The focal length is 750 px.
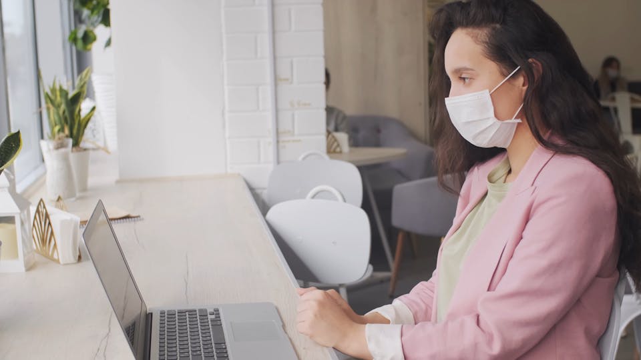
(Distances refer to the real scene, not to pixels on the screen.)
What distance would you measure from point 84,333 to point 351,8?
492 cm

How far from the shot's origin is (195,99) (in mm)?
3004

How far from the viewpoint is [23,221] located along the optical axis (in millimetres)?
1651

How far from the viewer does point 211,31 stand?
9.75ft

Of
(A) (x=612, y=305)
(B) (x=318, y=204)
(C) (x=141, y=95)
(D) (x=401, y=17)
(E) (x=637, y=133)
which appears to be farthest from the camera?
(E) (x=637, y=133)

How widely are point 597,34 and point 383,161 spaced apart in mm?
6128

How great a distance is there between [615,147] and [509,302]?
323mm

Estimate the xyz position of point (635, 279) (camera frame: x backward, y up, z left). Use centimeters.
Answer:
(-123, -16, -52)

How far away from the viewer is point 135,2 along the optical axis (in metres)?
2.93

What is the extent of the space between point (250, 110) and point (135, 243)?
1.18 metres

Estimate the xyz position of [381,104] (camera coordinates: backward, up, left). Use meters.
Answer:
(-6.05, 0.61, -0.49)

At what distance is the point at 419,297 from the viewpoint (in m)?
1.55

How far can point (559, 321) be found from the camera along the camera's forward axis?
1187 mm

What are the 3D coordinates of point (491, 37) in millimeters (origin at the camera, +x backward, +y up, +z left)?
(-1275, 241, -289)

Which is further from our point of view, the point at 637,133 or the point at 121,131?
the point at 637,133

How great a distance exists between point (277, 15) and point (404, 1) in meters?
3.07

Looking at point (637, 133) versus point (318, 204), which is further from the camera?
point (637, 133)

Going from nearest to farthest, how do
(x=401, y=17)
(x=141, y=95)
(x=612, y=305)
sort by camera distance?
(x=612, y=305) → (x=141, y=95) → (x=401, y=17)

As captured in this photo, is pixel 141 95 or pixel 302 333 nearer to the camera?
pixel 302 333

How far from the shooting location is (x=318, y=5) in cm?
300

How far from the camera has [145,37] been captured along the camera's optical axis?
295cm

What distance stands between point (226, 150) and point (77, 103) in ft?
2.01

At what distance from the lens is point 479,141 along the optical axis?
4.60 feet
